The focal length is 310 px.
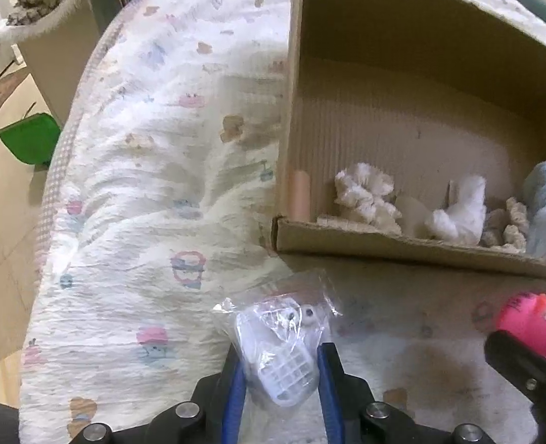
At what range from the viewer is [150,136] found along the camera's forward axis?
238 millimetres

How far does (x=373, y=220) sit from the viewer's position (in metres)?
0.185

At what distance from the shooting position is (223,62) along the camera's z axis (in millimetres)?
309

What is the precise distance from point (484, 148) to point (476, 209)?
0.086 m

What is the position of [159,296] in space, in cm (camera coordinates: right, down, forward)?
(-6.8, 4.3, 17.3)

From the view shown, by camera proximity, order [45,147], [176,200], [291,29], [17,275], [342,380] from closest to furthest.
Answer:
[342,380]
[291,29]
[176,200]
[17,275]
[45,147]

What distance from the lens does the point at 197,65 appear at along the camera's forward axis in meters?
0.302

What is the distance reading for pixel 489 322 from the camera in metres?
0.175

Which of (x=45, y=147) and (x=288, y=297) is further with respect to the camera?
(x=45, y=147)

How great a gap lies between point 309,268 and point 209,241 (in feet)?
0.213

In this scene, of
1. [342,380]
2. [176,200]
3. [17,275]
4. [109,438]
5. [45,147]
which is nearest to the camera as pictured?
[109,438]

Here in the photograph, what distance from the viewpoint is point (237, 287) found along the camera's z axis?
0.172 metres

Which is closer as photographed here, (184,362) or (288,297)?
(288,297)

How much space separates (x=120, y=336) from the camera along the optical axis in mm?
161

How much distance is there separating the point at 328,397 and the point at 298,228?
0.064 meters

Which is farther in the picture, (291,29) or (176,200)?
(176,200)

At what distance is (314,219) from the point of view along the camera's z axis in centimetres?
21.2

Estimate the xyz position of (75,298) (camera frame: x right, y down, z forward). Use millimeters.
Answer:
(-125, 43, 163)

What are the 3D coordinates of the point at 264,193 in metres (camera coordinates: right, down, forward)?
(-0.006, -0.020, 0.224)

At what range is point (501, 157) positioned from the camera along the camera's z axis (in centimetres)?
23.2

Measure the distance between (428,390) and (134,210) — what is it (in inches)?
9.11

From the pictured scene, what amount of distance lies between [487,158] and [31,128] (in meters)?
1.132

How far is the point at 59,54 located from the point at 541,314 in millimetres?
896
